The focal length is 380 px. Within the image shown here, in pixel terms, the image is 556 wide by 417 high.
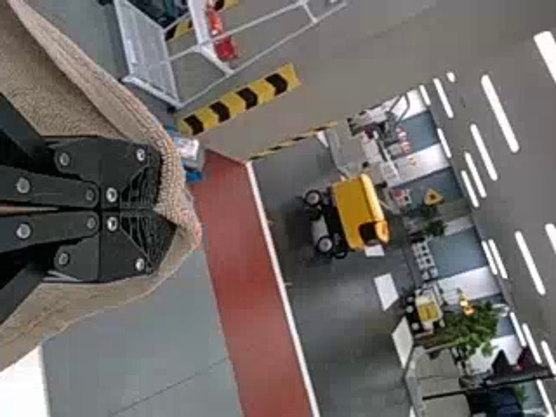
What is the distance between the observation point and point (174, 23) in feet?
7.78

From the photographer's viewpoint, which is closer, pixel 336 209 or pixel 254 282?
pixel 254 282

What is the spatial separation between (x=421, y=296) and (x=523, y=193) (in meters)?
3.23

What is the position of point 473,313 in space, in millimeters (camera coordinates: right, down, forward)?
(4235, 2280, 7860)

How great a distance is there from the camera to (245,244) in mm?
2650

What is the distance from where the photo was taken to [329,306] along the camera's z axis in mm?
3788

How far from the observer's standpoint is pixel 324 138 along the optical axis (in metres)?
6.62

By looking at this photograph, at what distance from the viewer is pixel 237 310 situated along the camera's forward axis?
2251 millimetres

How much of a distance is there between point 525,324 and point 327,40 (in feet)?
37.16

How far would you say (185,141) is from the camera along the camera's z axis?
2116mm

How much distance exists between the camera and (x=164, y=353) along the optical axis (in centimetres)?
162.2

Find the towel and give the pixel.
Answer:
(59,82)

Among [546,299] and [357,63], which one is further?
[546,299]

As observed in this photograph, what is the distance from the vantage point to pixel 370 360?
447.9 centimetres

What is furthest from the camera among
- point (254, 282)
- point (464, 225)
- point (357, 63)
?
point (464, 225)

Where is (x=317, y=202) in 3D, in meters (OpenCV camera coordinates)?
(0.432, -0.066, 4.097)

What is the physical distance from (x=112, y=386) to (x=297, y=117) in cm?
181.7

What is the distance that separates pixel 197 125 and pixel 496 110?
525.5 cm
